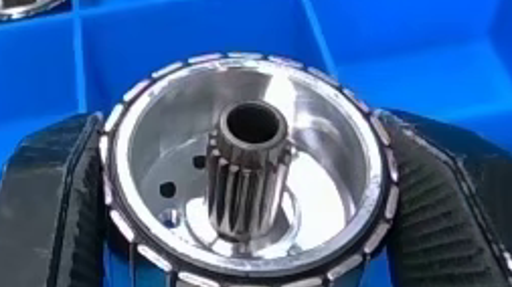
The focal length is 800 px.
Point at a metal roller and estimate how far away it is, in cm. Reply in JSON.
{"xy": [251, 178], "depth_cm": 8.3}
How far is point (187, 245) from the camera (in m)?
0.082
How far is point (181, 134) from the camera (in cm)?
9.7
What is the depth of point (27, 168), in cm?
8.1
